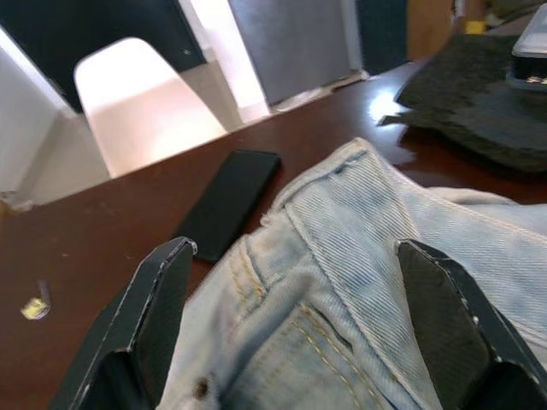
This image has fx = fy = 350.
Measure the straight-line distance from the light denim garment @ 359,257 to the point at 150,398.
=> 75 mm
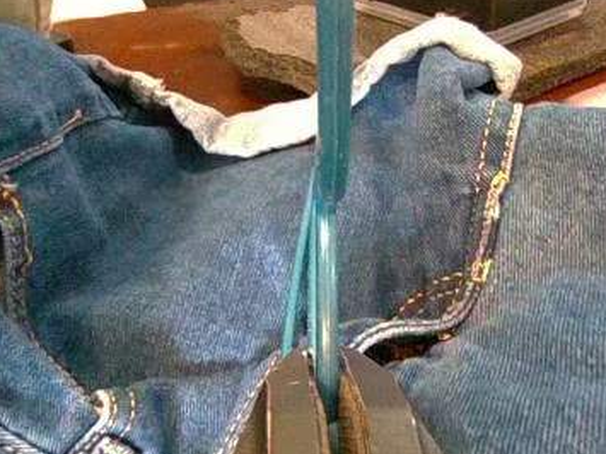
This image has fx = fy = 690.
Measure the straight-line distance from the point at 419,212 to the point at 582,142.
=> 46 mm
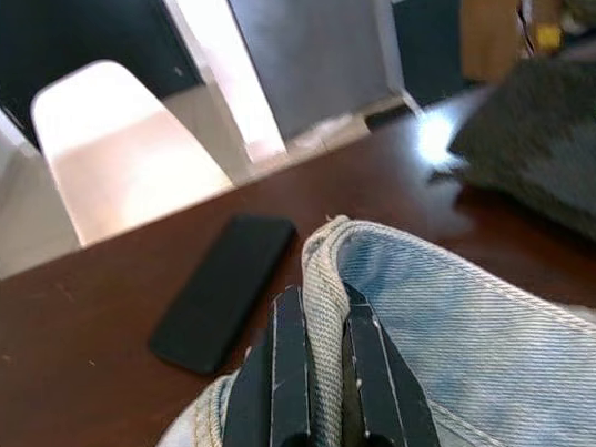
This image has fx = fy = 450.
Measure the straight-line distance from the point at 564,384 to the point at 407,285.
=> 41 mm
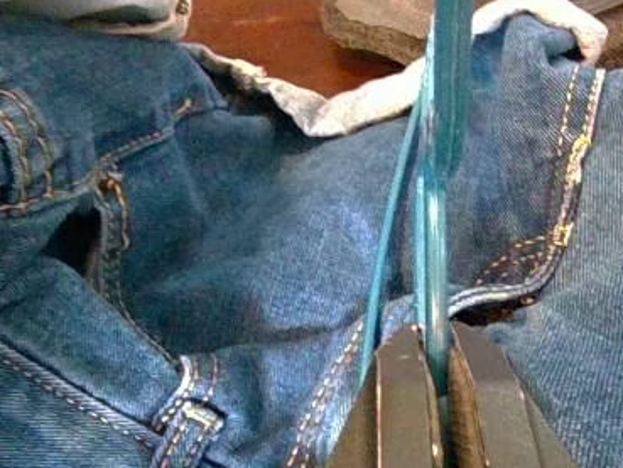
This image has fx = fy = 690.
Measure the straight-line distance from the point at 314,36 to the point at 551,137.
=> 334 mm
